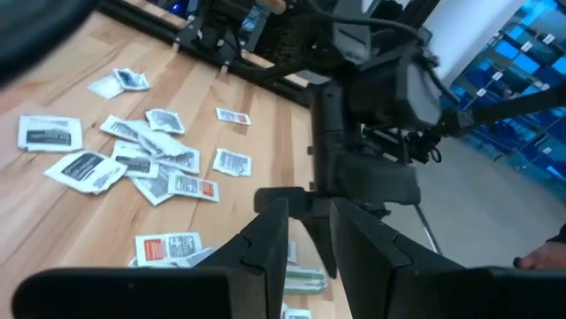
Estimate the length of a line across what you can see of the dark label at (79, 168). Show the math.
Actual size ≈ 3.5 cm
Endpoints: (71, 177), (94, 154)
Apparent size = sqrt((94 - 71)^2 + (177 - 154)^2) = 33 px
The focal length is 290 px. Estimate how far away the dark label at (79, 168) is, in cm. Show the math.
Depth = focal length * actual size / apparent size = 290 * 3.5 / 33 = 30.8 cm
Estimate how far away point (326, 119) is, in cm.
29.1
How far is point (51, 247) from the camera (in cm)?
23.2
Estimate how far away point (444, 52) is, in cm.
341.2
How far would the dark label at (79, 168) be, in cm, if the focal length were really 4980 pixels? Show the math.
Depth = focal length * actual size / apparent size = 4980 * 3.5 / 33 = 528.2 cm
